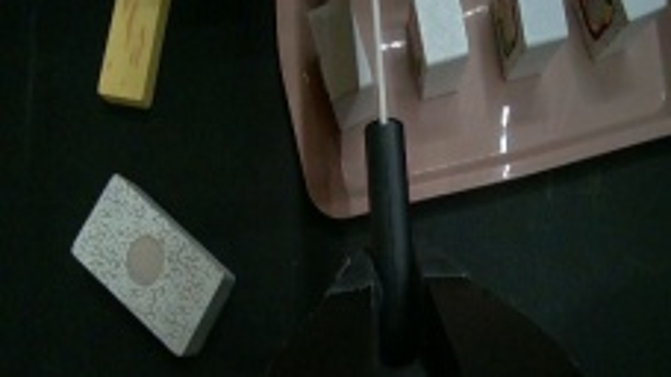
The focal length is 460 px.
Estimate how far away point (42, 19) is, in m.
0.269
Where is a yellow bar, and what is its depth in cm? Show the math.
Location: (136, 13)
Opposite edges: (114, 13), (166, 23)
Apparent span = √((166 - 114)² + (23 - 13)²) = 53 px
Physical span ≈ 2.8 cm
Depth = focal length × physical span / apparent span = 460 × 2.8 / 53 = 24.3 cm
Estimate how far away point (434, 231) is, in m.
0.241
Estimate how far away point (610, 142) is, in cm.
23.6
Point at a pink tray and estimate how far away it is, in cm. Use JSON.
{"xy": [498, 122], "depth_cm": 24.6}
